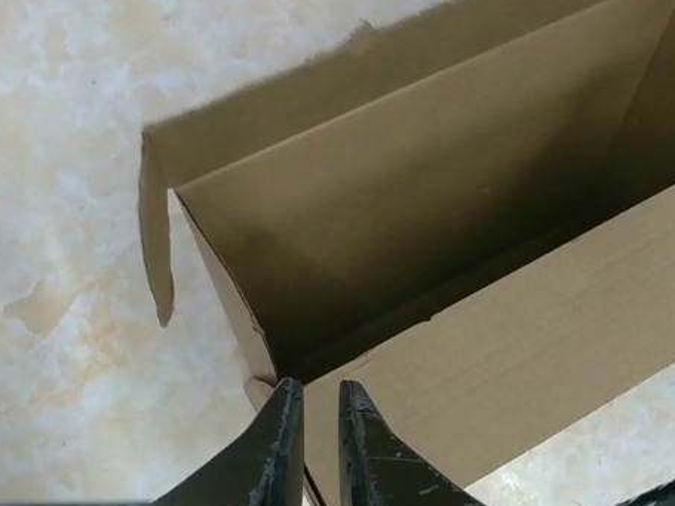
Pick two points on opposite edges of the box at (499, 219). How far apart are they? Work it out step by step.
Actual size ~ 15.8 cm
Endpoints: (398, 26), (597, 407)
Size in pixels = sqrt((597 - 398)**2 + (407 - 26)**2) = 430 px
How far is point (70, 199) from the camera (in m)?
0.391
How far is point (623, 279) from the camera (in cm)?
23.9
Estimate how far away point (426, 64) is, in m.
0.248
